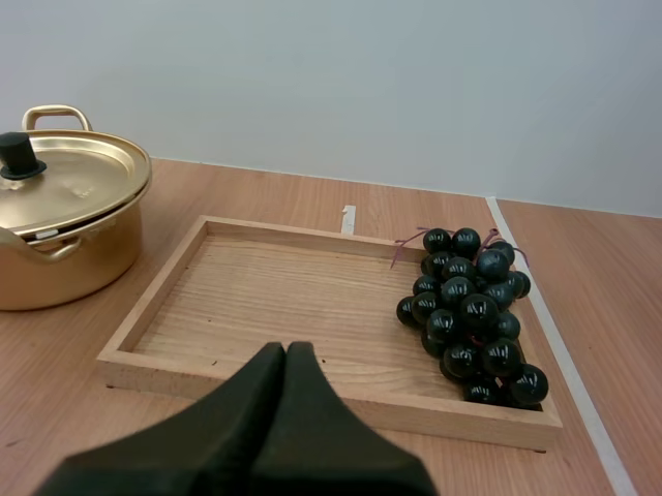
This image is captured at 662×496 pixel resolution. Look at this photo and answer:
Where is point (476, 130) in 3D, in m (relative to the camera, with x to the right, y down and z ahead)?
(0.155, -0.132, 0.433)

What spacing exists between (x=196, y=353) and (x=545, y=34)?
410mm

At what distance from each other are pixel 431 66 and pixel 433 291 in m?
0.247

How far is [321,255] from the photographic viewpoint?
1.126 ft

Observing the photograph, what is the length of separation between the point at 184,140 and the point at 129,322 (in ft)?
0.953

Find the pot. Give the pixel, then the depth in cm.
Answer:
(62,249), 24.7 cm

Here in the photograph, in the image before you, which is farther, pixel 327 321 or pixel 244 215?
pixel 244 215

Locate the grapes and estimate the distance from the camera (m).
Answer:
(471, 311), 0.226 m

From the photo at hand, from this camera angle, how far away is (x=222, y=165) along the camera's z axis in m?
0.486

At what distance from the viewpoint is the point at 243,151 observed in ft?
1.553

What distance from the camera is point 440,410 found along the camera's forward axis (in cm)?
21.7

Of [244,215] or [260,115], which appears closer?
[244,215]

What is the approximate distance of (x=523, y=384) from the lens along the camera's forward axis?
211mm

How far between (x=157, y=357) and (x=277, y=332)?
77 mm

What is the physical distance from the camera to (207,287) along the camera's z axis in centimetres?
30.2

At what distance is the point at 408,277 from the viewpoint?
33.0 centimetres

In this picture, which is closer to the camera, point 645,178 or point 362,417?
point 362,417

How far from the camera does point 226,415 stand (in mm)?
70

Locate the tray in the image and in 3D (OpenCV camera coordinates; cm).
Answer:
(465, 419), at (7.3, 9.2, 21.9)

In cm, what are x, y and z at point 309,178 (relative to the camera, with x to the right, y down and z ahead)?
(-2.9, -8.8, 48.0)
